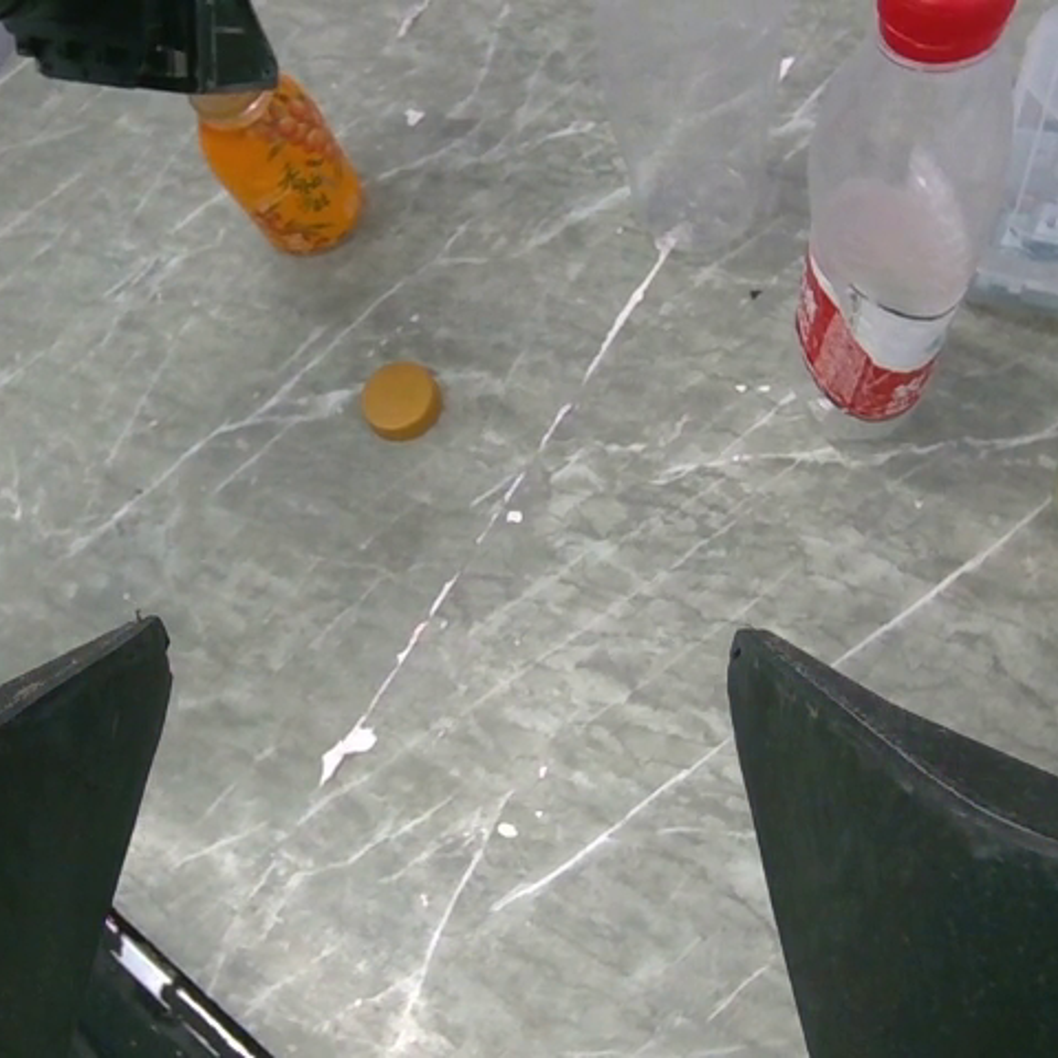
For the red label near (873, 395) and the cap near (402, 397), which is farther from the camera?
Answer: The cap.
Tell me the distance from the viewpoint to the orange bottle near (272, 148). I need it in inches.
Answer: 18.6 in.
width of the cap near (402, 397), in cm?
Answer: 4.0 cm.
